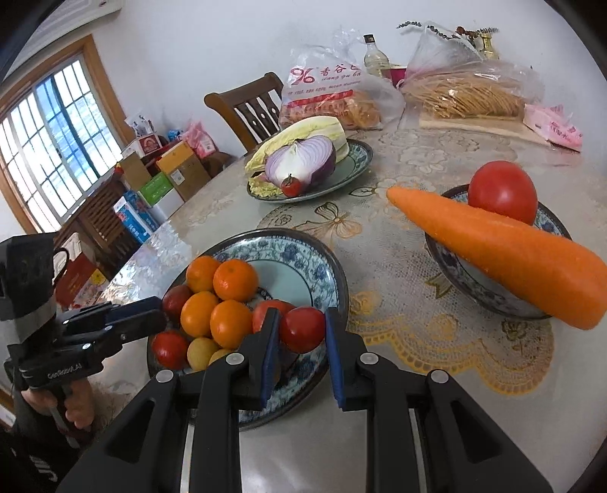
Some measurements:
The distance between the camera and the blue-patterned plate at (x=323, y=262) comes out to seven inches.
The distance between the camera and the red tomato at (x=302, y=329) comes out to four inches.
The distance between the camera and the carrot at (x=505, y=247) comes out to four inches.
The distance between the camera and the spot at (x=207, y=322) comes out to six inches.
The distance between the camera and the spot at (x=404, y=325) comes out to five inches.
